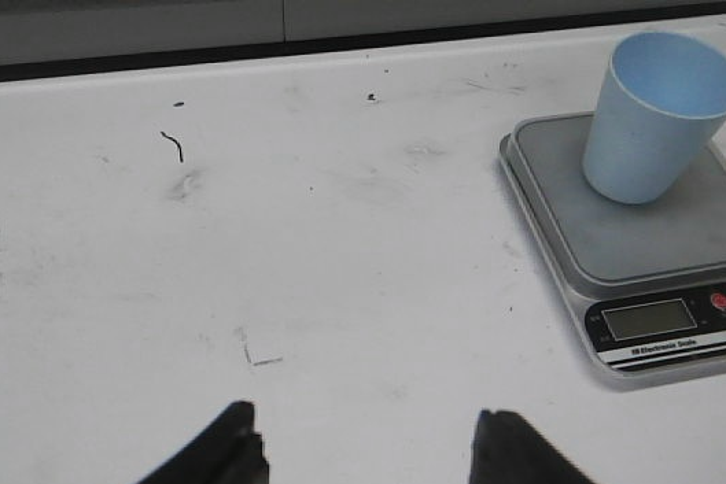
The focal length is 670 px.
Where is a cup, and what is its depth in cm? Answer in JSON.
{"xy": [670, 89], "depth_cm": 40.8}
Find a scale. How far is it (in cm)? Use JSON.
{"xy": [675, 294], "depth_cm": 41.5}
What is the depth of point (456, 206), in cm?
47.3
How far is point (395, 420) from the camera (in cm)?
37.9
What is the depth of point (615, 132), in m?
0.390
